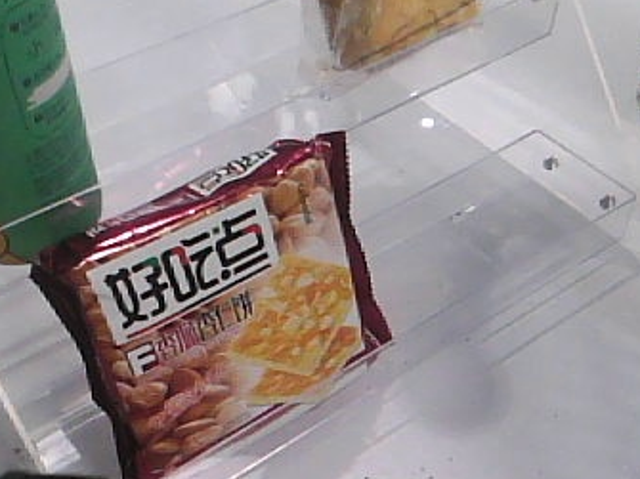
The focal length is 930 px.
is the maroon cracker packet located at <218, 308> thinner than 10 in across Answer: Yes.
